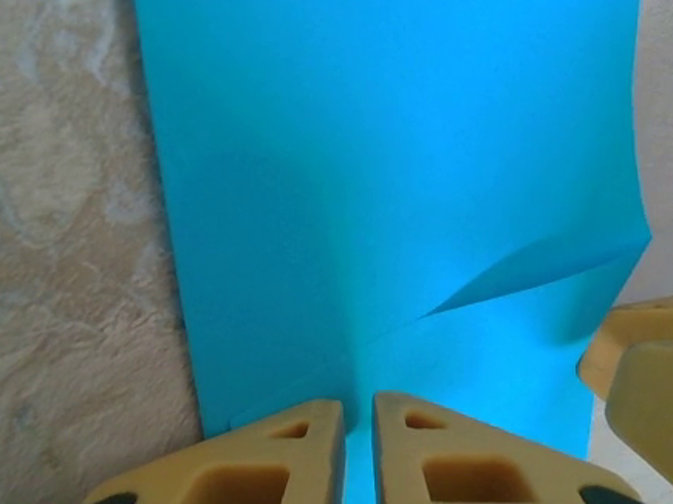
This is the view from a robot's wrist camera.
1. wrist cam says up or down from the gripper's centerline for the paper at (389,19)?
up
